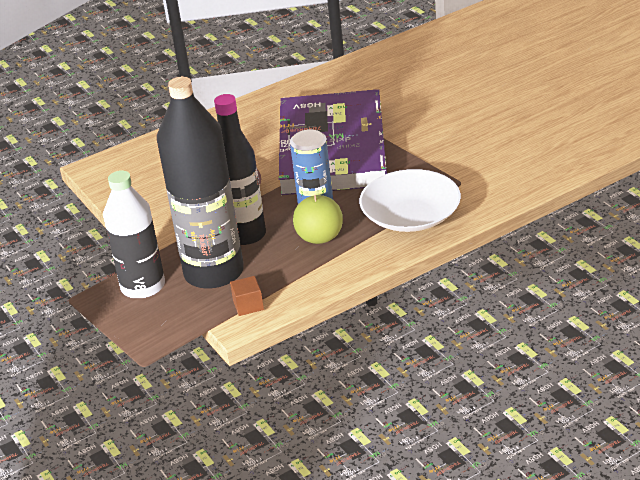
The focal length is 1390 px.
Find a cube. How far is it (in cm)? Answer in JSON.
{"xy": [247, 296], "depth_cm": 189.7}
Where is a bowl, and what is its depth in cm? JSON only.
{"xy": [410, 200], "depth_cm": 208.7}
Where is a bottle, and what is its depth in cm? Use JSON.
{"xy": [199, 190], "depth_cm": 187.0}
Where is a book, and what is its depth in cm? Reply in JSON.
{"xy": [344, 134], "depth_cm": 220.4}
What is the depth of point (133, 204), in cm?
189.1
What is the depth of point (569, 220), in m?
3.589
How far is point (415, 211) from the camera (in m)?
2.063
